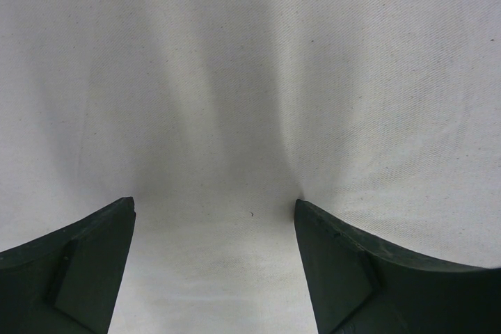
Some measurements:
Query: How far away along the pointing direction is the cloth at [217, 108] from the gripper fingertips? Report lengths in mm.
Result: 23
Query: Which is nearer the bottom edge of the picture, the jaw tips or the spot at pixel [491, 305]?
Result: the spot at pixel [491, 305]
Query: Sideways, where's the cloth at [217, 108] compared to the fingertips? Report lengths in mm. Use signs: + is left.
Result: -2
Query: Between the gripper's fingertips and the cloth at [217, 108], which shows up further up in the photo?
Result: the cloth at [217, 108]
